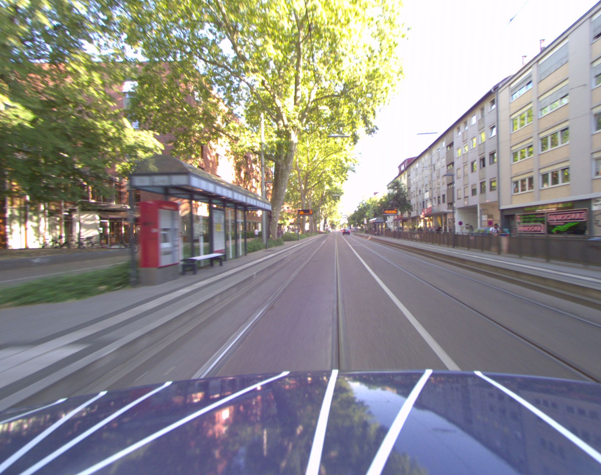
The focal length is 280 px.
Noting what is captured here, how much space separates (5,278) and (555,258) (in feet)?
61.5

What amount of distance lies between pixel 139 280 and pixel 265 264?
419 cm

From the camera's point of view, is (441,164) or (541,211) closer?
(541,211)

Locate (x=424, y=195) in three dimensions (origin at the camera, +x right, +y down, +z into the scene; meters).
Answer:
(23.22, -7.80, 48.48)

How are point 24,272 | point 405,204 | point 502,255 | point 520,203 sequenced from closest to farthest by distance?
point 502,255, point 24,272, point 520,203, point 405,204

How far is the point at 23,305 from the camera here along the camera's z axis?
5.85 m

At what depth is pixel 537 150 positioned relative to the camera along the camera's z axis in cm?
1951

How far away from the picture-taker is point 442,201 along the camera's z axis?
39986 millimetres

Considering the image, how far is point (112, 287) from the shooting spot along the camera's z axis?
7.23 metres

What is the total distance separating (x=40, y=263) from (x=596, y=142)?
29.8 metres

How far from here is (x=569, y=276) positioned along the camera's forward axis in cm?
639

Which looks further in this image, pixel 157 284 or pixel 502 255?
pixel 502 255

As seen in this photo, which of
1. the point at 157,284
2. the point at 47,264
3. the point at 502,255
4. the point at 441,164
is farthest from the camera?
the point at 441,164

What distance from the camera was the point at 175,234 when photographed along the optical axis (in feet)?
24.9

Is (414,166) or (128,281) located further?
(414,166)

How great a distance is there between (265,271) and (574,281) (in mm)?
8343

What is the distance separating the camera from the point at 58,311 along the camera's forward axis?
233 inches

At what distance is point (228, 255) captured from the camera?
1345 cm

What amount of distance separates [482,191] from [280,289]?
30.0m

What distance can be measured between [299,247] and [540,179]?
1959 cm

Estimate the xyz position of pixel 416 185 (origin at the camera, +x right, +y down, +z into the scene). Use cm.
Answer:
(2384, -1061, 5329)

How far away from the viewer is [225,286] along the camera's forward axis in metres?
6.91

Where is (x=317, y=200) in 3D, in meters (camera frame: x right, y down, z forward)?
(5.14, -9.93, 74.48)
